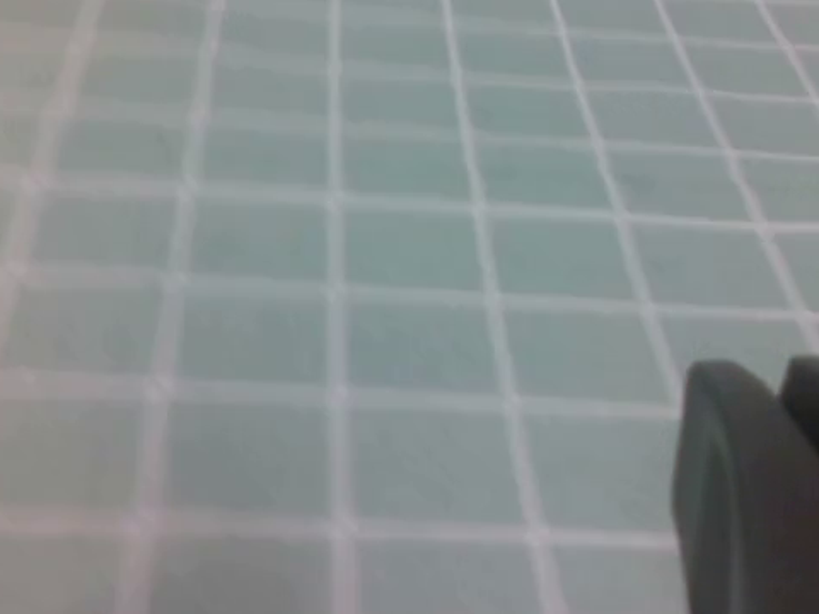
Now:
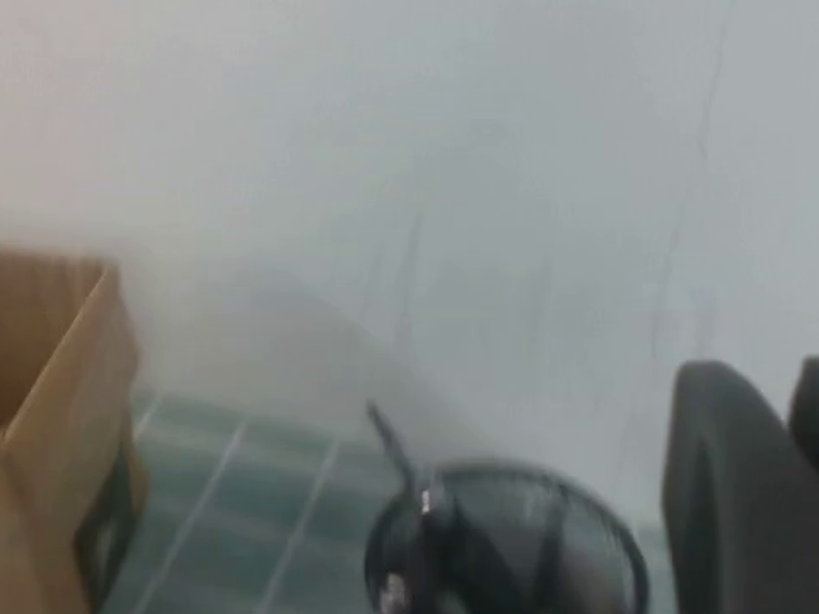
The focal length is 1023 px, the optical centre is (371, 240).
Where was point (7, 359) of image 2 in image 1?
out of view
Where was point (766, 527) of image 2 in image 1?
on the gripper
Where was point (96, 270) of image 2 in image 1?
out of view
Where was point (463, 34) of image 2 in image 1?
out of view
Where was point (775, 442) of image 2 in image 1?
on the gripper
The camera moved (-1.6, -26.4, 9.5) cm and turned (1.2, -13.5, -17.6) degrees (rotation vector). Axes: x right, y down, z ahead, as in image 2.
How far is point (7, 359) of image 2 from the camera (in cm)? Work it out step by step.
In image 1: out of view, so can't triangulate
Estimated depth ≈ 48.4 cm
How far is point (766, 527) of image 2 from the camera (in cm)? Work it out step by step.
In image 1: it moves with the camera, so can't triangulate
Estimated depth ≈ 7.6 cm
